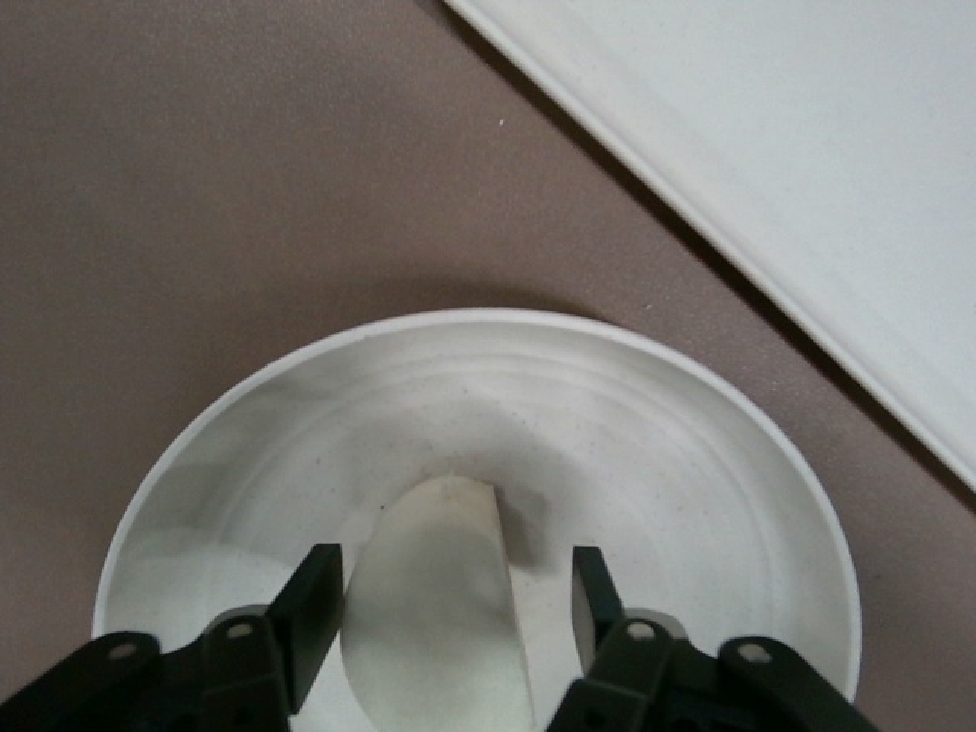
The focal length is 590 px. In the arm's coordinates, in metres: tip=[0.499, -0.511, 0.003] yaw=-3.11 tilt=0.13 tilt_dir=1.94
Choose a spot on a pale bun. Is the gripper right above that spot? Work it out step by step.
Pale bun: pixel (435, 603)
Spot straight below the gripper: (455, 596)
Error right in the image ≈ -0.003 m
Error up in the image ≈ 0.017 m
Image right, in the arm's axes = (cos(yaw), sin(yaw)) = (cos(-3.11), sin(-3.11)) = (-1.000, -0.032)
Image up, in the arm's axes = (-sin(yaw), cos(yaw)) = (0.032, -1.000)
Move = error right × image right + error up × image up = -0.003 × (-1.000, -0.032) + 0.017 × (0.032, -1.000) = (0.004, -0.017) m
New position = tip + move = (0.499, -0.511) + (0.004, -0.017) = (0.503, -0.528) m
Distance to move = √(0.004² + (-0.017)²) = 0.017 m
Lined up (within 0.02 m)? 0.017 < 0.02, so yes
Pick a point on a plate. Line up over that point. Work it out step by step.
Plate: pixel (610, 414)
Spot straight below the gripper: (455, 596)
Error right in the image ≈ 0.043 m
Error up in the image ≈ 0.052 m
Image right, in the arm's axes = (cos(yaw), sin(yaw)) = (cos(-3.11), sin(-3.11)) = (-1.000, -0.032)
Image up, in the arm's axes = (-sin(yaw), cos(yaw)) = (0.032, -1.000)
Move = error right × image right + error up × image up = 0.043 × (-1.000, -0.032) + 0.052 × (0.032, -1.000) = (-0.041, -0.053) m
New position = tip + move = (0.499, -0.511) + (-0.041, -0.053) = (0.458, -0.564) m
Distance to move = √((-0.041)² + (-0.053)²) = 0.067 m
Lined up before moving (within 0.02 m)? 0.067 ≥ 0.02, so no
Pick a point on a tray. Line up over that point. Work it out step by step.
Tray: pixel (793, 170)
Spot straight below the gripper: (455, 596)
Error right in the image ≈ 0.088 m
Error up in the image ≈ 0.112 m
Image right, in the arm's axes = (cos(yaw), sin(yaw)) = (cos(-3.11), sin(-3.11)) = (-1.000, -0.032)
Image up, in the arm's axes = (-sin(yaw), cos(yaw)) = (0.032, -1.000)
Move = error right × image right + error up × image up = 0.088 × (-1.000, -0.032) + 0.112 × (0.032, -1.000) = (-0.084, -0.115) m
New position = tip + move = (0.499, -0.511) + (-0.084, -0.115) = (0.415, -0.626) m
Distance to move = √((-0.084)² + (-0.115)²) = 0.142 m
Lined up before moving (within 0.02 m)? 0.142 ≥ 0.02, so no
